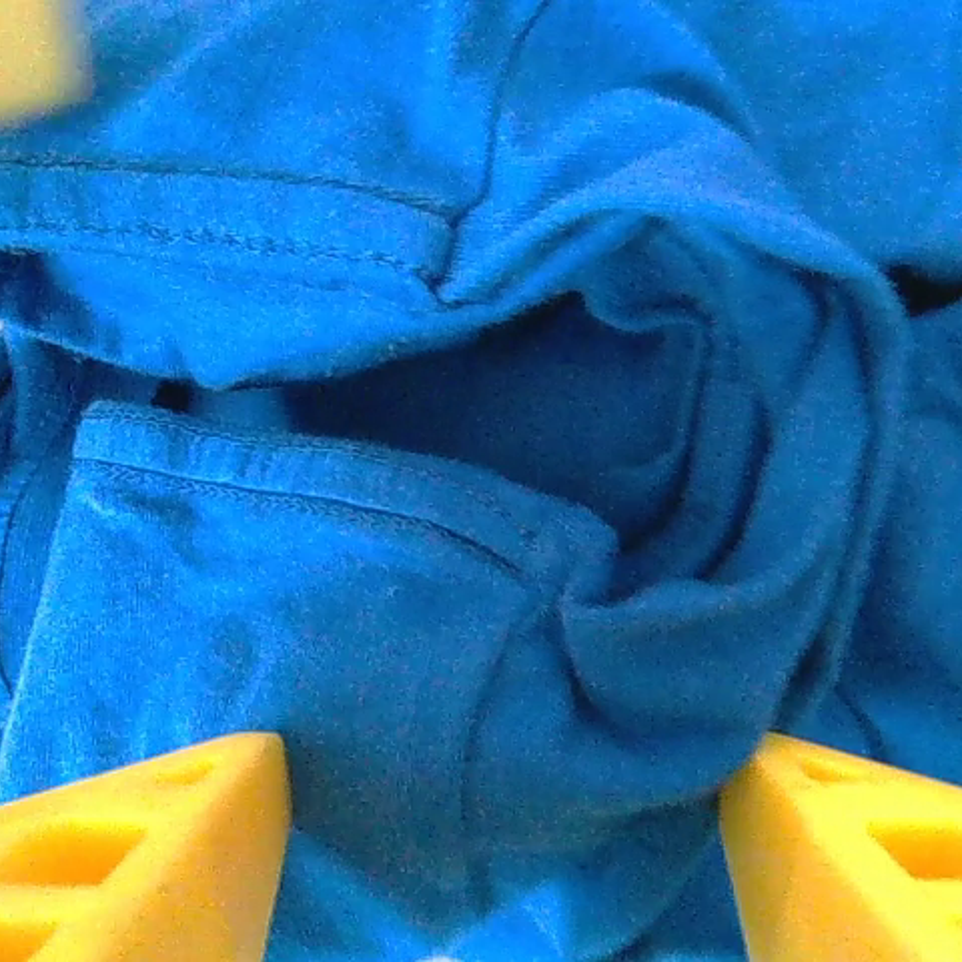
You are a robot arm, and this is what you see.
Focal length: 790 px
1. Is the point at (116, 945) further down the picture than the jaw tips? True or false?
true
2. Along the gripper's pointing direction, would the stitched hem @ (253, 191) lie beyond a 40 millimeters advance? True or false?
false
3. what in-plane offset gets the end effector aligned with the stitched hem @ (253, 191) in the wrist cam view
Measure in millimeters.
left: 29 and up: 63
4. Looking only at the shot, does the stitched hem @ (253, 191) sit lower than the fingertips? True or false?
false
